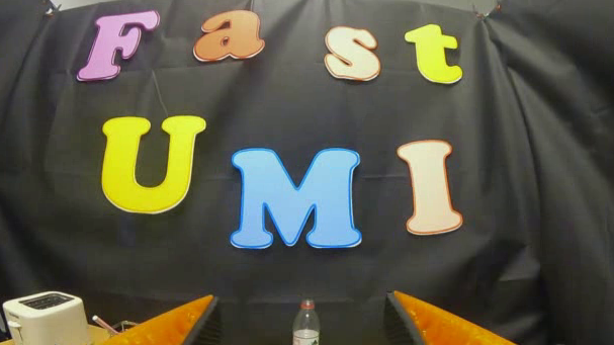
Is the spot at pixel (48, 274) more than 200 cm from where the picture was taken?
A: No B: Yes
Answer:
A: No
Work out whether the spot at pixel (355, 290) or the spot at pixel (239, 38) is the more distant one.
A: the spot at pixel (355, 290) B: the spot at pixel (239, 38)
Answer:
B: the spot at pixel (239, 38)
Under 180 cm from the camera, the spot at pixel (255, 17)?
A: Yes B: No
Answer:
A: Yes
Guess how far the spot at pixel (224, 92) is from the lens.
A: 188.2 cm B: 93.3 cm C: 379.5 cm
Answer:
B: 93.3 cm
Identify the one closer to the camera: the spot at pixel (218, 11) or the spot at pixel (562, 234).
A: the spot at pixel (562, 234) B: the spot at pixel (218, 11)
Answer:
A: the spot at pixel (562, 234)
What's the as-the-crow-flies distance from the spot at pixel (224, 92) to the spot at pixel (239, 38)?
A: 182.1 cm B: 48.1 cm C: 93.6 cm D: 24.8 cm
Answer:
D: 24.8 cm
